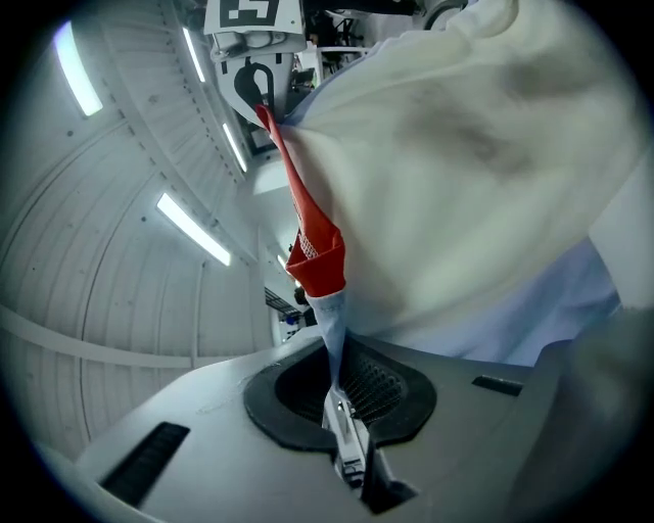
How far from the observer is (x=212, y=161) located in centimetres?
211.9

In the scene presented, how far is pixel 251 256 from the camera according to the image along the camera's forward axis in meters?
3.043

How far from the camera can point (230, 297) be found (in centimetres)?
225.8

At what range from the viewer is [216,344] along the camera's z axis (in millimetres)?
1637

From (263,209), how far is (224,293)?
89.93 inches

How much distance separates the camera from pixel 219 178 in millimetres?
2341

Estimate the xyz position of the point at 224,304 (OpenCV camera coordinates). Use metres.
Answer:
(-1.661, 0.690, 2.066)

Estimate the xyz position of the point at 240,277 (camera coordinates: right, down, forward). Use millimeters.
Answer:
(-1749, 326, 2715)

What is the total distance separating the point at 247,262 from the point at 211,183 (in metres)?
1.720

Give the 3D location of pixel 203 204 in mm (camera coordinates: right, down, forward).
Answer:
(-1839, -804, 1783)

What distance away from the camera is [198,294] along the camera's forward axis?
1.594m

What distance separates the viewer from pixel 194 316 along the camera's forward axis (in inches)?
56.63

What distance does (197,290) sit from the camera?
62.92 inches

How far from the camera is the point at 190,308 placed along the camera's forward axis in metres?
1.403
